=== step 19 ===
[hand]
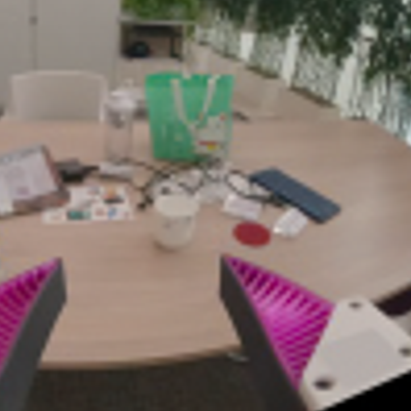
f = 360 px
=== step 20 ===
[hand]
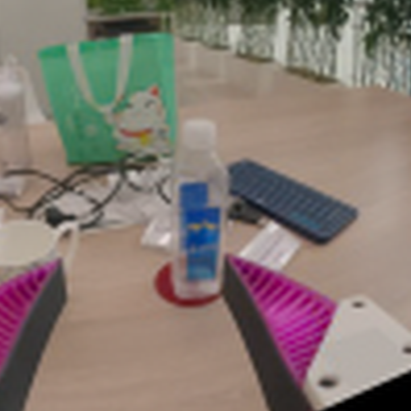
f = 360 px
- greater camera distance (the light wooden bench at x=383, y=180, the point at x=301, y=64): The point at x=301, y=64.
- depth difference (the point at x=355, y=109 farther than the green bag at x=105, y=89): 1.5 ft.
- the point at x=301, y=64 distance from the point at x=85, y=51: 9.5 ft.
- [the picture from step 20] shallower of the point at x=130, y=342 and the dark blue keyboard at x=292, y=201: The point at x=130, y=342.
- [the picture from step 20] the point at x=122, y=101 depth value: 2.2 ft.
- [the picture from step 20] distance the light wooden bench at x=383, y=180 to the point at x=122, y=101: 1.8 ft.
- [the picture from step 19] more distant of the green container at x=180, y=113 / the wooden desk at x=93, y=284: The green container.
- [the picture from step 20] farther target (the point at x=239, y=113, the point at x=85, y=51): The point at x=239, y=113.
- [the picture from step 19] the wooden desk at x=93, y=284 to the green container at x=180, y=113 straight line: 1.9 ft.
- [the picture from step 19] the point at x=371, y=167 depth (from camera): 4.2 ft.
